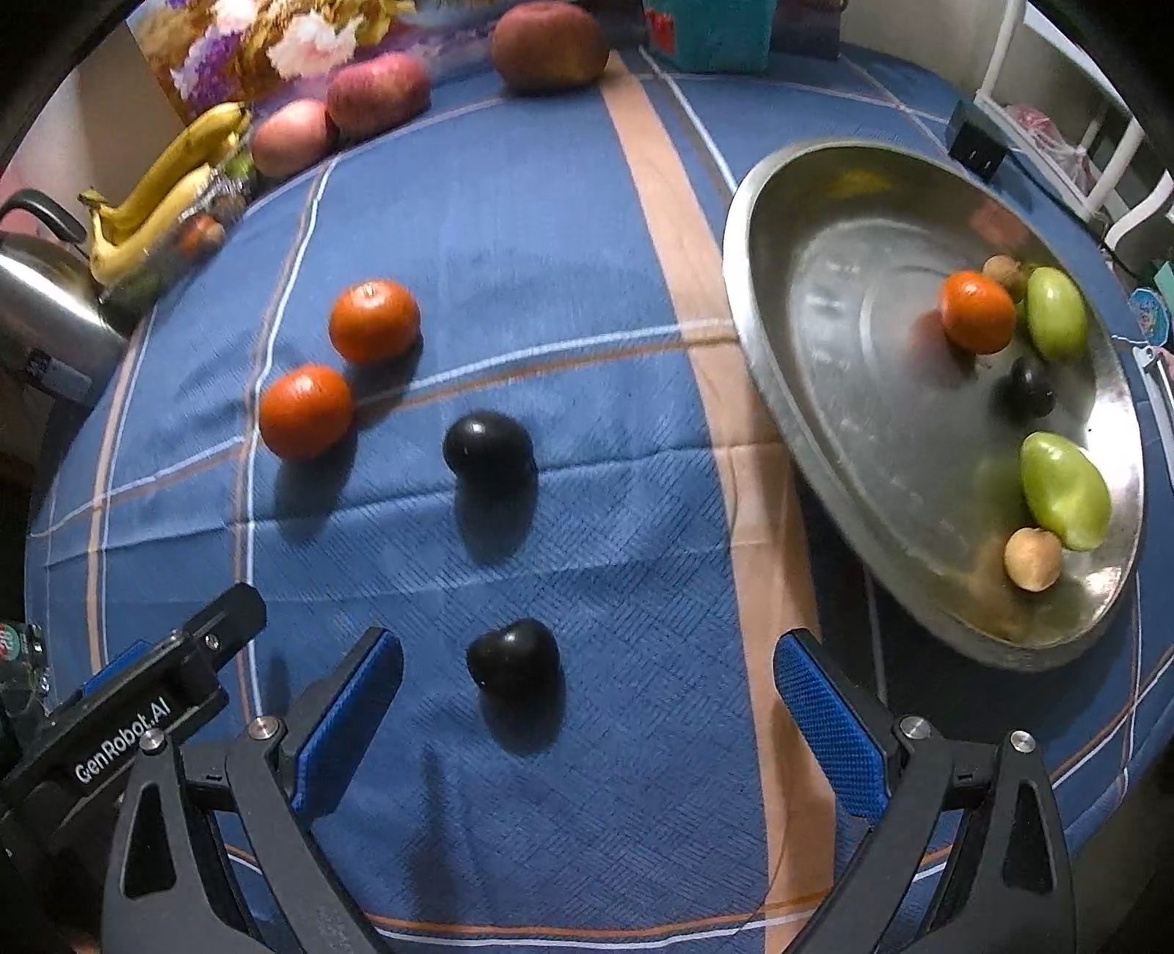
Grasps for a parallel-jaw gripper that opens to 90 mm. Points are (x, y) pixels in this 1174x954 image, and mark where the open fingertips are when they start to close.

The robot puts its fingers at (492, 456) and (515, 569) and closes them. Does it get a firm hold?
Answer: No

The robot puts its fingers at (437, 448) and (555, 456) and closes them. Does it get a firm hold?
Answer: Yes

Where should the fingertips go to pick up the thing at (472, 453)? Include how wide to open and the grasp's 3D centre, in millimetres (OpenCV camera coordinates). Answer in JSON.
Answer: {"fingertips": [[492, 398], [494, 523]], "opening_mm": 44, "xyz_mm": [-30, -15, 144]}

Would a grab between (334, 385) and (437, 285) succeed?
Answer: No

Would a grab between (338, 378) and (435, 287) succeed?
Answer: No

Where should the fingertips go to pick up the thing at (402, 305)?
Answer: [[313, 362], [468, 320]]

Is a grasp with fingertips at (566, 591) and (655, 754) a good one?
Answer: No

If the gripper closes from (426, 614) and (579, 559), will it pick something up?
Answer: No

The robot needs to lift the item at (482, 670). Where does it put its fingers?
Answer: [[497, 591], [539, 727]]

